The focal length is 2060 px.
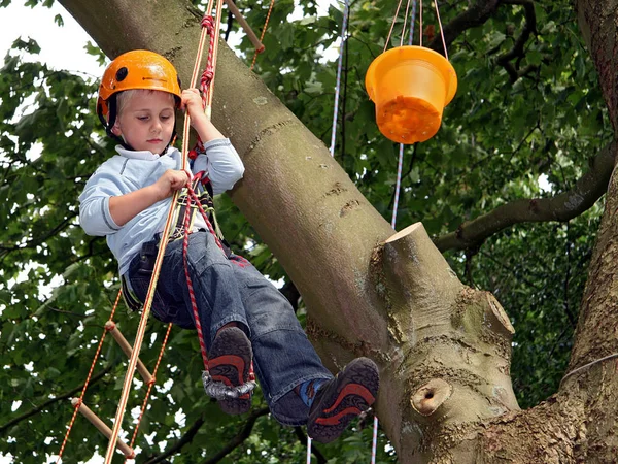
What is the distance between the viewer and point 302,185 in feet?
20.8

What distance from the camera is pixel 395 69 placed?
6.79 metres

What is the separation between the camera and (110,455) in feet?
15.4

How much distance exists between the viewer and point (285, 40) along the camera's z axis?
12.1 meters

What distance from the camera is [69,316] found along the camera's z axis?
551 inches

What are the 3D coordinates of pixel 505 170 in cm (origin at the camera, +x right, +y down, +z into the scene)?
(154, -48, 1622)

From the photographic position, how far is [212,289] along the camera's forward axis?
604 cm

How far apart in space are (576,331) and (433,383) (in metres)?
0.41

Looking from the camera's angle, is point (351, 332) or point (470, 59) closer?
point (351, 332)

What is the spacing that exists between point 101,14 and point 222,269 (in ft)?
4.28

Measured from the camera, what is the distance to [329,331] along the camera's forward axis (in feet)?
20.4

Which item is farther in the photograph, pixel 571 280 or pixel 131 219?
pixel 571 280

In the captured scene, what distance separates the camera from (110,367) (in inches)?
523

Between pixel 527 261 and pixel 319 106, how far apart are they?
10.2ft

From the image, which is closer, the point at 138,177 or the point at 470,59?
the point at 138,177

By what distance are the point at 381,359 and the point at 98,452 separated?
8656 mm

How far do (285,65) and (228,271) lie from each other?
7622mm

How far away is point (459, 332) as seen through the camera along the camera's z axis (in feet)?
19.0

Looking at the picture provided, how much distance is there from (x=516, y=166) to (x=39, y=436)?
4792mm

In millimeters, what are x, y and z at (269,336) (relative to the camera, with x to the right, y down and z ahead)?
(-118, 311, 6145)

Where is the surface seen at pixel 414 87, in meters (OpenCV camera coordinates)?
(0.34, -0.47, 6.72)
